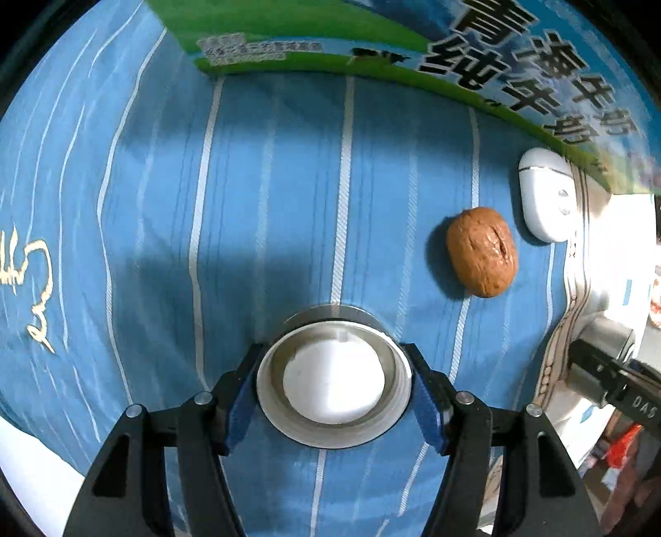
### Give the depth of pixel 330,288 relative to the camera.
roughly 11 centimeters

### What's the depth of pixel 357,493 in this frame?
roughly 13 centimeters

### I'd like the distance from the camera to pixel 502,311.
roughly 11 centimeters

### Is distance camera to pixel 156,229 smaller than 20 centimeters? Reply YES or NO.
YES

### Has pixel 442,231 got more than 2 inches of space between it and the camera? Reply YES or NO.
YES

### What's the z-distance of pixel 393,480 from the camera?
roughly 13 centimeters

